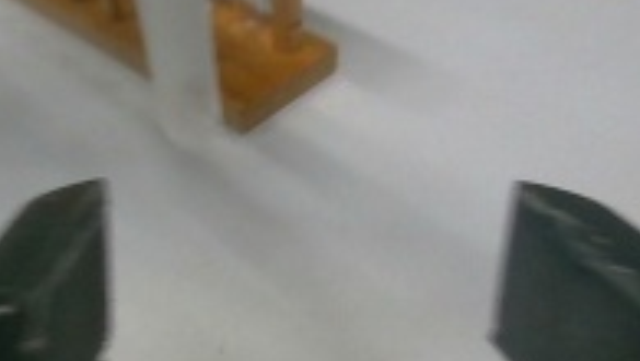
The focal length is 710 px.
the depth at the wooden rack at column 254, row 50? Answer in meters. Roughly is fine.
0.34 m
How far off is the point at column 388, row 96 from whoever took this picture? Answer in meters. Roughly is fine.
0.34 m
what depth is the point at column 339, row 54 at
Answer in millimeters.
369 mm
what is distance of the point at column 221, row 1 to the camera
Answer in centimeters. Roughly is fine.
37 cm
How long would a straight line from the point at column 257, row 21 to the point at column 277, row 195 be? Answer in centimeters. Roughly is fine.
11 cm
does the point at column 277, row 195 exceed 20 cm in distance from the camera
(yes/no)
Yes
